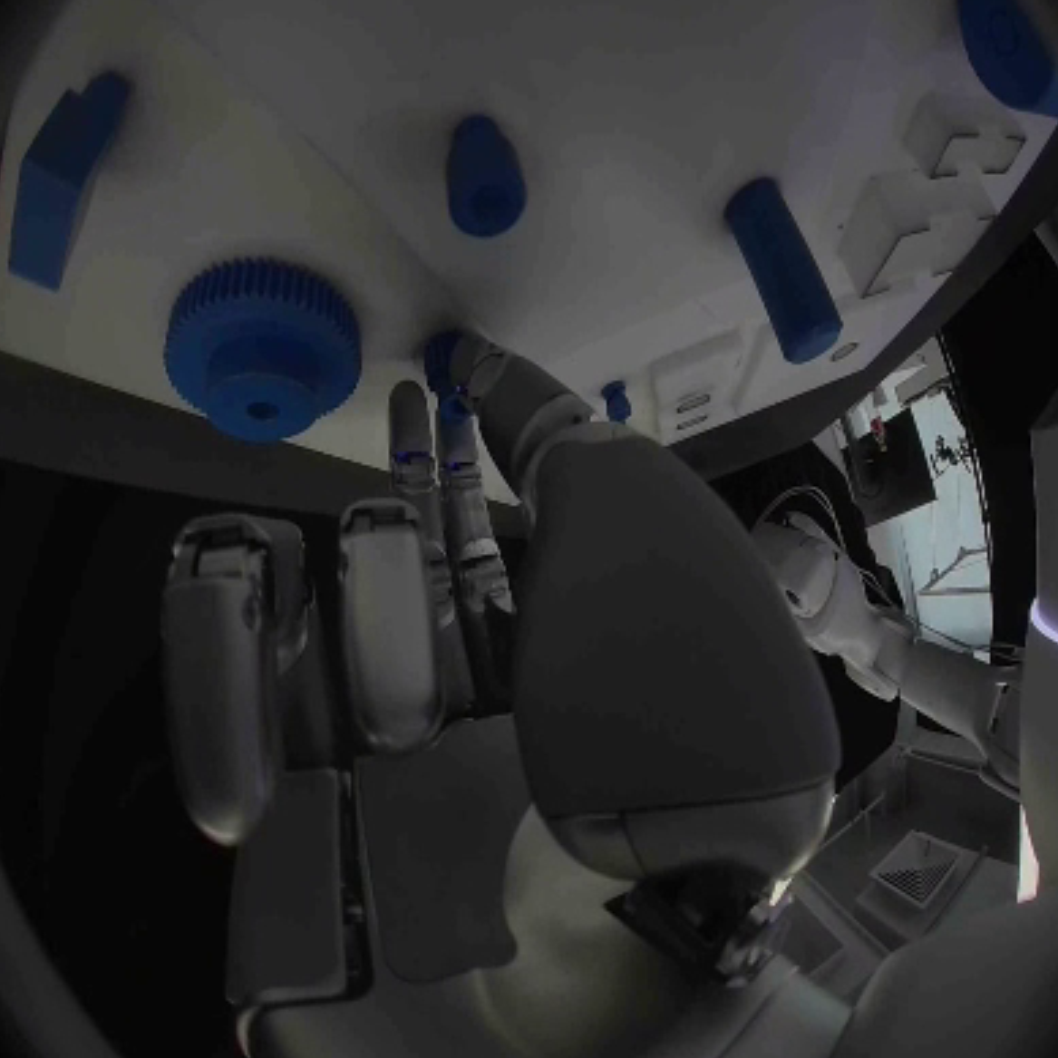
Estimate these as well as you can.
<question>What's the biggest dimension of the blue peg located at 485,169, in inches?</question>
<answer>Estimated 0.7 in.</answer>
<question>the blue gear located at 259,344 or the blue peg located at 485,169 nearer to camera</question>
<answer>The blue peg is closest.</answer>
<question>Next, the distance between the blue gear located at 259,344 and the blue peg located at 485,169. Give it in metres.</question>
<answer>Close to 0.069 m.</answer>
